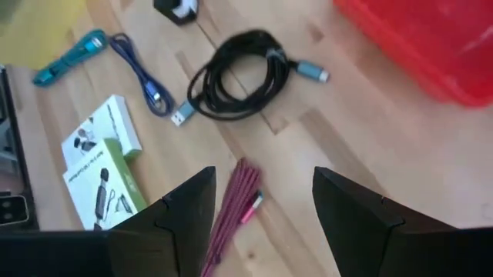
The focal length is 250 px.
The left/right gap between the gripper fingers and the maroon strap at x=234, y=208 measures 0.020 metres left.
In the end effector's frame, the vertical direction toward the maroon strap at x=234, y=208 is down.
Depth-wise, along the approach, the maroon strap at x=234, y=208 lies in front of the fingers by 0.094 metres.
